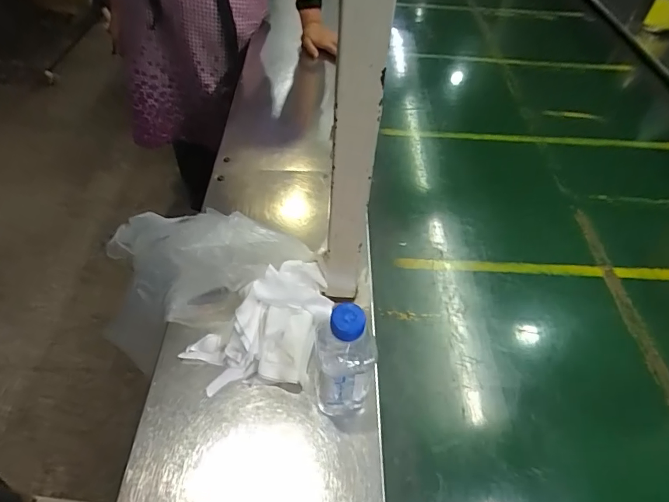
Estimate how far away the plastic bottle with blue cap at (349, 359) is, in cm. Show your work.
Endpoints: (343, 302), (348, 413)
Physical size: about 11.6 cm
Size in pixels = sqrt((348 - 343)^2 + (413 - 302)^2) = 111 px
Focal length: about 440 px
Distance from the camera = focal length * physical size / size in pixels = 440 * 11.6 / 111 = 46.0 cm
